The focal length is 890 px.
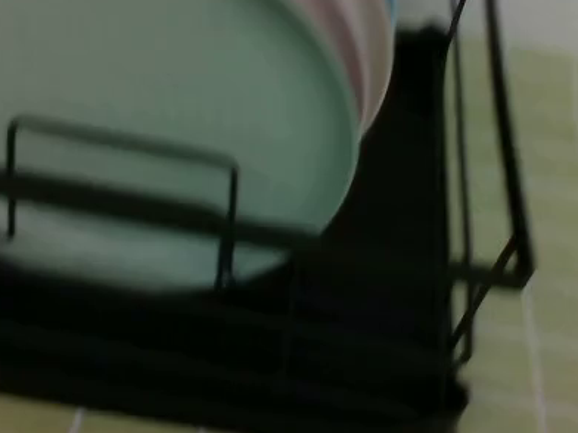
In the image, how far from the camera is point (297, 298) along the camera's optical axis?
1.414ft

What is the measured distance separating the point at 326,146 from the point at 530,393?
176 millimetres

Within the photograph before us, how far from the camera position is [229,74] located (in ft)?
1.078

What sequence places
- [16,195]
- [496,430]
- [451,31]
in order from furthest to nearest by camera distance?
[451,31] → [496,430] → [16,195]

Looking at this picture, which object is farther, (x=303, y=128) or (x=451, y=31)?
(x=451, y=31)

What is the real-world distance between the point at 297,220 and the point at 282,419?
86 mm

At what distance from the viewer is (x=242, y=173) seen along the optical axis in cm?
35.8

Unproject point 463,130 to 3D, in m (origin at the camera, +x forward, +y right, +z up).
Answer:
(0.545, 0.107, 0.053)

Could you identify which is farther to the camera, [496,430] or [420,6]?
[420,6]

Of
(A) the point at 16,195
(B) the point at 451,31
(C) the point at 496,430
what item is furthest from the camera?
(B) the point at 451,31

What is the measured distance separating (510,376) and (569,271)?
85 millimetres

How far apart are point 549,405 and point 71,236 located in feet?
0.780

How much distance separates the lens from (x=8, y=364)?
383 millimetres

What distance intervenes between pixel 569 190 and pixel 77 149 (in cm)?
30.7

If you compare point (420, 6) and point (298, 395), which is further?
point (420, 6)

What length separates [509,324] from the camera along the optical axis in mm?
460

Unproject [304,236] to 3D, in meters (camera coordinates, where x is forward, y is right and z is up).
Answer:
(0.303, 0.005, -0.007)

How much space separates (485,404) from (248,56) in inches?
8.26

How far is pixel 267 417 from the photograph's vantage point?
38.1cm

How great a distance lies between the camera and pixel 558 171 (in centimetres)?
54.2

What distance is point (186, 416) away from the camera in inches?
15.11

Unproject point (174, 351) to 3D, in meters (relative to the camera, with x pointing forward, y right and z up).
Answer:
(0.398, -0.050, -0.060)

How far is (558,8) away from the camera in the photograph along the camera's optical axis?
0.598 metres
